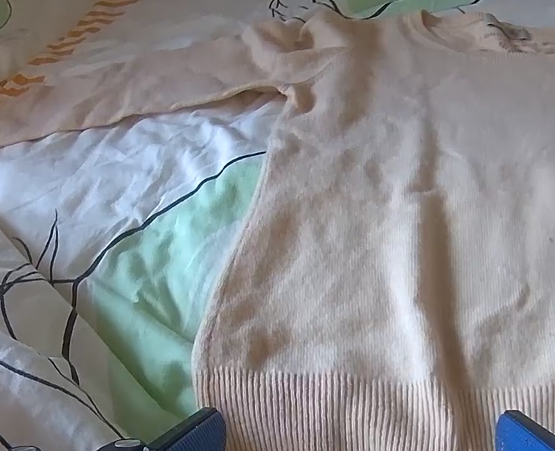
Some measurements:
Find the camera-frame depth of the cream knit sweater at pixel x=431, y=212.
The camera is 0.257 m from the cream knit sweater at pixel x=431, y=212.

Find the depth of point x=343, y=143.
The camera is 0.317 m from point x=343, y=143.

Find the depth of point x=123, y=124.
The camera is 0.394 m from point x=123, y=124.

